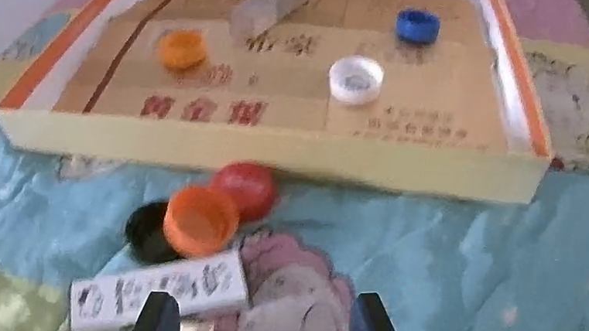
- How wide does the white cap located at (355, 78) measure?
- Approx. 31 mm.
- I'd like to know which is nearer the camera: the cartoon-print quilt located at (562, 305) or the white cap located at (355, 78).
- The cartoon-print quilt.
